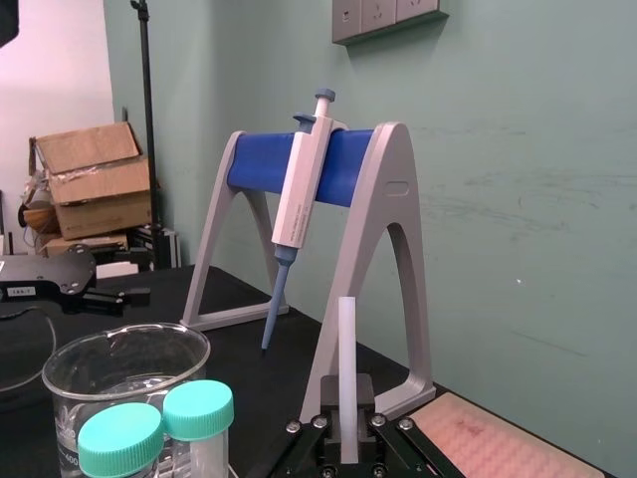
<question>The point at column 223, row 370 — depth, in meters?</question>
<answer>0.45m</answer>
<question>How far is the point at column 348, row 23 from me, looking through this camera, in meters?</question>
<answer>0.79m</answer>
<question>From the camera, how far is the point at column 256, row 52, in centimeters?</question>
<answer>112cm</answer>
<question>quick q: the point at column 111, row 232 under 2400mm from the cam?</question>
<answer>yes</answer>
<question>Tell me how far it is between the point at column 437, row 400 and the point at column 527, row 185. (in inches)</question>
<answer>17in</answer>
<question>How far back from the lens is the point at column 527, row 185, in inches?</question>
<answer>24in</answer>
